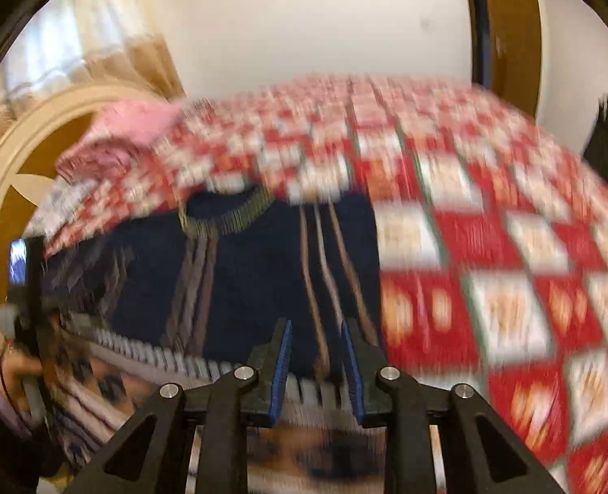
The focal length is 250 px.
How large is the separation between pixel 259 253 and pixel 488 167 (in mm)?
395

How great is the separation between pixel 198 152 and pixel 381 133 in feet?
1.47

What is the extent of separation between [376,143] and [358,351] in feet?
1.38

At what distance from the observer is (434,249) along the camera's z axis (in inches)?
9.09

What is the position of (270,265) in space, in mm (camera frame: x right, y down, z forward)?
(-33, 17, 240)

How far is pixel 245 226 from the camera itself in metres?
0.29

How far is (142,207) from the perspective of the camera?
455 millimetres

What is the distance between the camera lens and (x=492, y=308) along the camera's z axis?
0.17 meters

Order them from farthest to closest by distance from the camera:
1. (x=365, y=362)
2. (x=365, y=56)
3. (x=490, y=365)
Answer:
(x=365, y=56) > (x=490, y=365) > (x=365, y=362)

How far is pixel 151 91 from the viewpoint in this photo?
1.23 meters

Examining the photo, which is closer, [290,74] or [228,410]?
[228,410]

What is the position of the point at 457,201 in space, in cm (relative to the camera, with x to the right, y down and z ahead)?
(19.8, -6.2, 27.7)

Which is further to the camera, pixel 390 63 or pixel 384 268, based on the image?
pixel 390 63

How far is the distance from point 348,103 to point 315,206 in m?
0.56

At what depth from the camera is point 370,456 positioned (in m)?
0.11

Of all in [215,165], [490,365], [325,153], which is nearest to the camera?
[490,365]

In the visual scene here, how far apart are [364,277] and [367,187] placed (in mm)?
164

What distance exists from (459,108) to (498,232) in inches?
22.66

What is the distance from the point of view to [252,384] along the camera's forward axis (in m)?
0.07

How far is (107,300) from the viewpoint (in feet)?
0.83

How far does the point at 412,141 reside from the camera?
16.01 inches

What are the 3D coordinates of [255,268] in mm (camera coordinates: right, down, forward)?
(-47, 21, 240)
